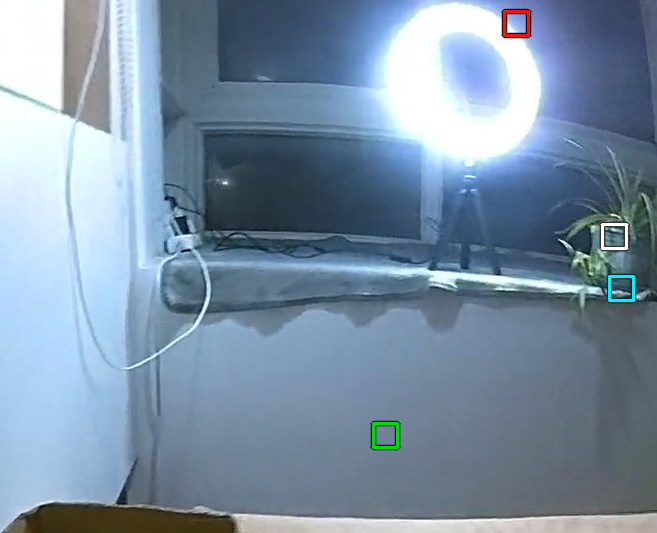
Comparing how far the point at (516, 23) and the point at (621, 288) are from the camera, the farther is the point at (516, 23).
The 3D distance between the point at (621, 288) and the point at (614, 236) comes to 0.10m.
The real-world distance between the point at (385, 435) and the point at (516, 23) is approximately 1.43m.
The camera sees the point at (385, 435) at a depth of 0.93m.
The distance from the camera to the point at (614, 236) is 0.96m.
